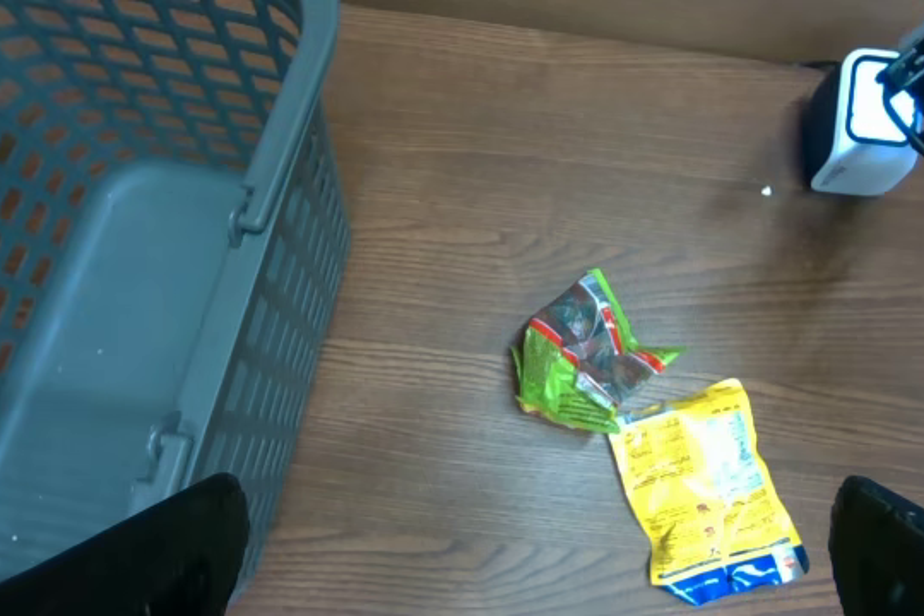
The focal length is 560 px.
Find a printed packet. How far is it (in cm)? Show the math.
Pixel: (709, 510)
Endpoints: (640, 524), (769, 477)
Apparent span = √((769 - 640)² + (524 - 477)²) = 137 px
Physical span ≈ 12.4 cm
Depth = focal length × physical span / apparent span = 560 × 12.4 / 137 = 50.7 cm
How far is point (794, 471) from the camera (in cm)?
51.1
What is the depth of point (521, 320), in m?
0.529
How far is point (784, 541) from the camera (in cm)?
47.8
